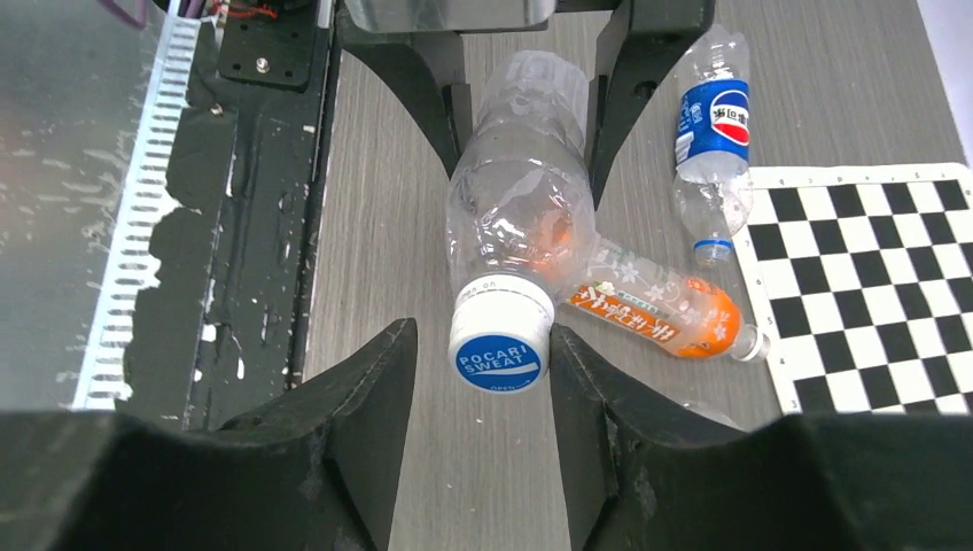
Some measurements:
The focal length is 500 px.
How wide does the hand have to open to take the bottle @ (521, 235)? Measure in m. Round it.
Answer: 0.05 m.
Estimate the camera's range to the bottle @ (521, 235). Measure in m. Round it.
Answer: 0.16 m.
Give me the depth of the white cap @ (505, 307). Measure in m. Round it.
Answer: 0.13 m.
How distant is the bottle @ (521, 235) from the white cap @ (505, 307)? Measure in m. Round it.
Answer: 0.04 m.
